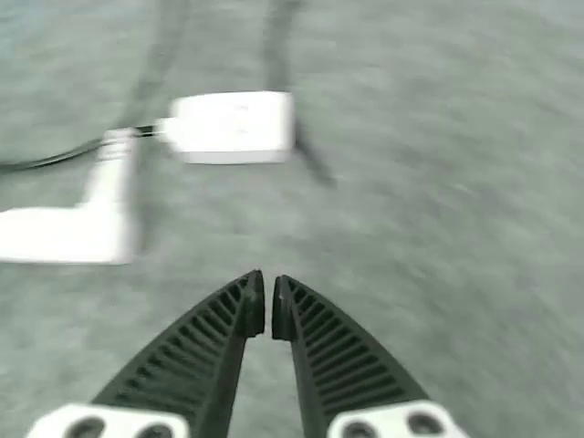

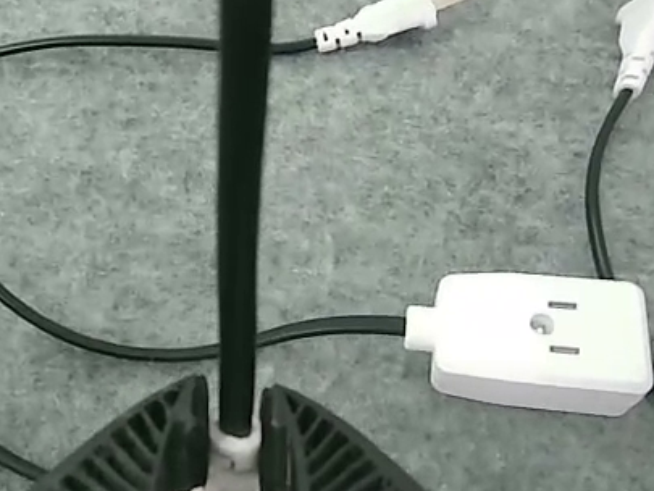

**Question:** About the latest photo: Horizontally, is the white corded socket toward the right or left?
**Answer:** right

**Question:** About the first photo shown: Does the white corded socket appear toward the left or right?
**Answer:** left

